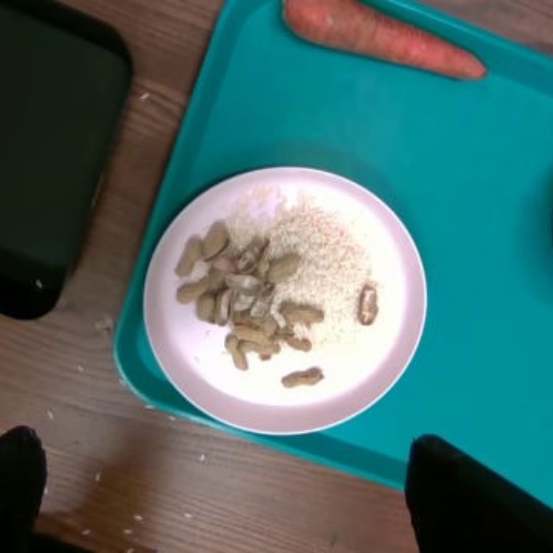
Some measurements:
how far do my fingers have to go to hit the carrot, each way Right 0.061 meters, up 0.078 meters, forward 0.242 meters.
How far would my fingertips travel in a straight line to get to the white plate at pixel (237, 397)? About 0.274 meters.
